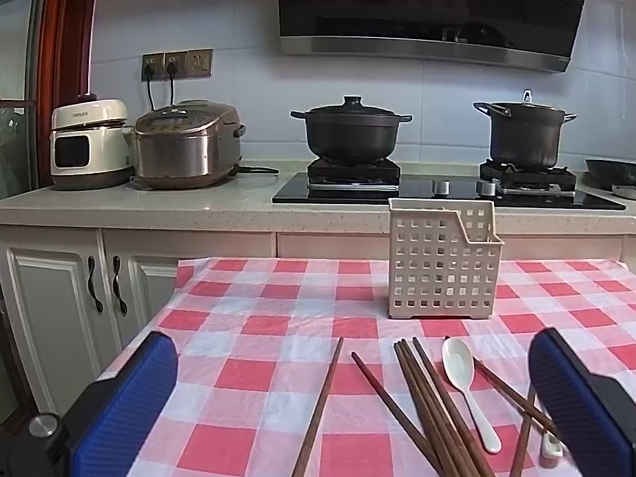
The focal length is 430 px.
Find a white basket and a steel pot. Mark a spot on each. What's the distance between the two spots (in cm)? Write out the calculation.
White basket: at (445, 245), depth ≈ 52.5 cm
Steel pot: at (342, 134), depth ≈ 96.8 cm
Offset in the image plane ≈ 26.6 cm
Depth offset = 96.8 - 52.5 = 44.3 cm
Total distance = √(offset in the image plane² + depth offset²) = √(26.6² + 44.3²) = 51.7 cm
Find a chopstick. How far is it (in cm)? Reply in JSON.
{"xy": [315, 420], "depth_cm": 34.5}
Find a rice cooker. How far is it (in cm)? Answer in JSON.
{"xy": [89, 149], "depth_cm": 94.7}
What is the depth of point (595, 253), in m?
0.803
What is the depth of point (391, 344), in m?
0.483
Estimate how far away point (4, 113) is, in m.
1.089
